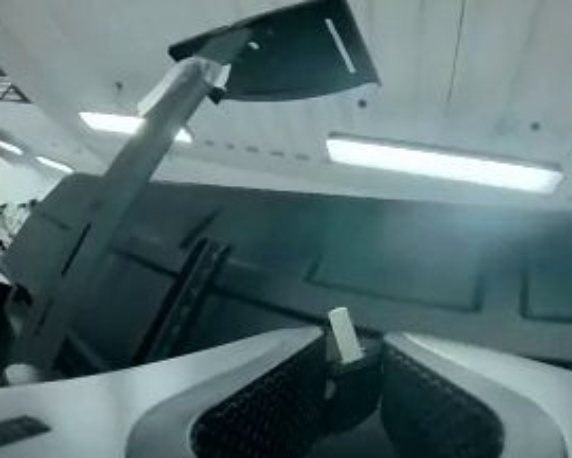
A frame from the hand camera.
- Guess how far the surface at <85, 96> is from the lens. In meters, please.
- 3.03 m
- Could you check if the surface at <276, 151> is closer to the camera than 5 m? (Y/N)
- Y
- Say the depth of the surface at <568, 202>. In meters, please.
- 1.81 m
- distance the surface at <395, 119> and the surface at <524, 151>
In meters, please.
- 0.85 m
- What is the Euclidean distance between the surface at <85, 96> and the surface at <189, 289>, in meters?
- 3.70 m
- Estimate the camera's range to the surface at <189, 289>. In meters, please.
- 0.26 m
- Which of the surface at <395, 119> and the surface at <115, 181> is at the front, depth-wise?
- the surface at <115, 181>
